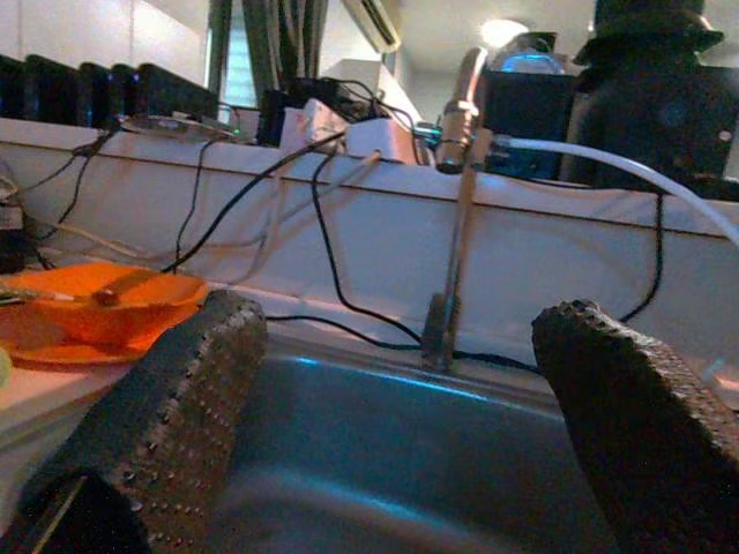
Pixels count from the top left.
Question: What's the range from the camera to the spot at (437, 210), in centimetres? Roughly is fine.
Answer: 56

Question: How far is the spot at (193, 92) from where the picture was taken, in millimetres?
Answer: 798

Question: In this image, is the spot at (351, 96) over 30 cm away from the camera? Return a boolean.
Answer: true

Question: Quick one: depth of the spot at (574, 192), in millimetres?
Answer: 505

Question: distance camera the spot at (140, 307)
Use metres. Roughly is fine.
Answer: 0.45

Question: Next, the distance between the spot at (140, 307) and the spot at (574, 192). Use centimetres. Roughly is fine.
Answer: 47

